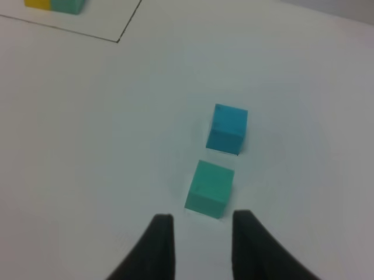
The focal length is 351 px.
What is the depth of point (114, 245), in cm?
34.5
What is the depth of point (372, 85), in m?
0.546
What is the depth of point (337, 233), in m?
0.383
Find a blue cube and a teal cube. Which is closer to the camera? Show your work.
Blue cube: at (228, 126), depth ~ 40.7 cm
Teal cube: at (209, 188), depth ~ 35.8 cm
Depths: 35.8 < 40.7
Closer to the camera: teal cube
